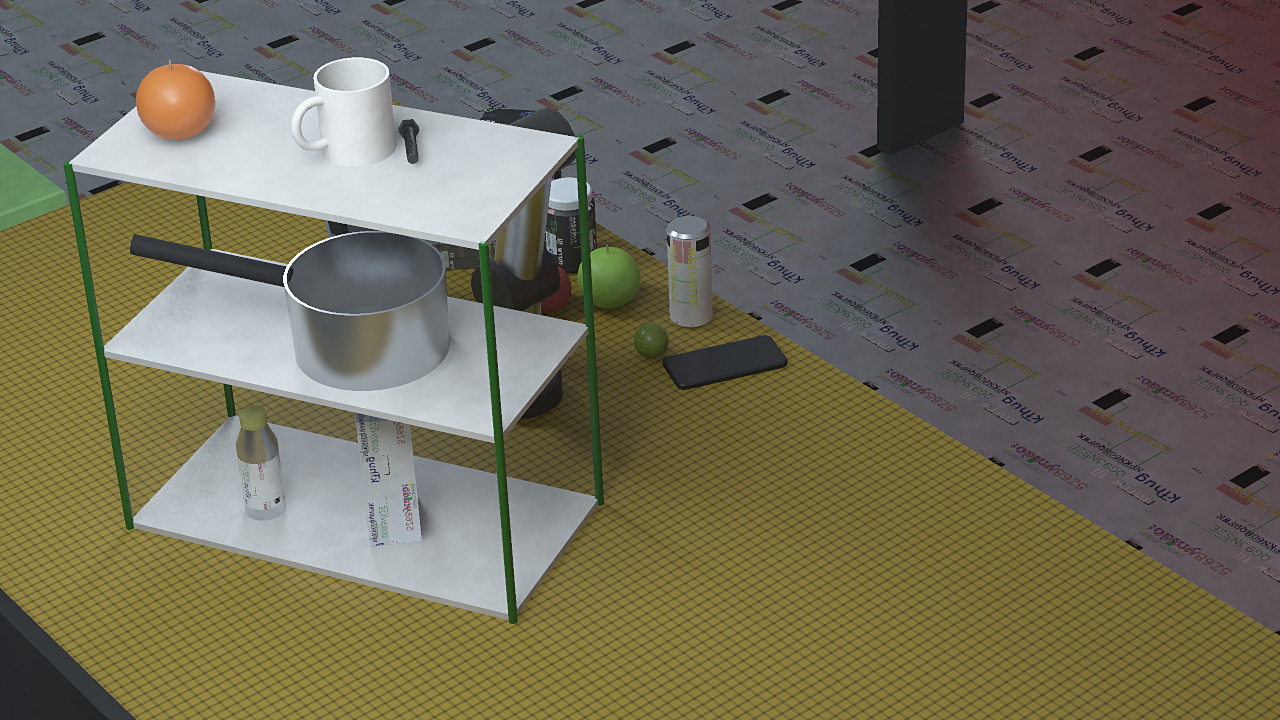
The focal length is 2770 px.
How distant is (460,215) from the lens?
2.726 meters

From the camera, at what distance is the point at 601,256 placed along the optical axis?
3415 millimetres

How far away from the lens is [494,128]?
287.4 centimetres

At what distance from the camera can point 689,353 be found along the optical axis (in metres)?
3.341

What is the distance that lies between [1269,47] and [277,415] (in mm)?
2908

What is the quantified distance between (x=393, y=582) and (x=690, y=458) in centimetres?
39.5

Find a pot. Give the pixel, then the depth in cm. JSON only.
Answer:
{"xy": [348, 288], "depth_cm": 300.0}

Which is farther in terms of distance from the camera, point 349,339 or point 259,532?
point 259,532

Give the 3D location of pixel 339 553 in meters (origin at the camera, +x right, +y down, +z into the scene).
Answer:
(-0.329, 0.212, 3.032)

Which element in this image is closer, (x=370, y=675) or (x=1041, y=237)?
(x=370, y=675)

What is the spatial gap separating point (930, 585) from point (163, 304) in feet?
2.924

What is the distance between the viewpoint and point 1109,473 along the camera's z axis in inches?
171.20

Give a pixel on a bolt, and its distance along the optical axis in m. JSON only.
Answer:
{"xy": [409, 137], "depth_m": 2.833}

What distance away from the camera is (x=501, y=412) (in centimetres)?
278.6

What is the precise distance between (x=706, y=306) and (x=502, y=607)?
600 millimetres

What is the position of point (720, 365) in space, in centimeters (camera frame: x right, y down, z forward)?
(9.6, 0.7, 331.6)

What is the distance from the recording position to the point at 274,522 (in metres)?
3.084

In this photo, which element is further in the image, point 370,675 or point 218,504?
point 218,504

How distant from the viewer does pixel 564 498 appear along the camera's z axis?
3.102 metres
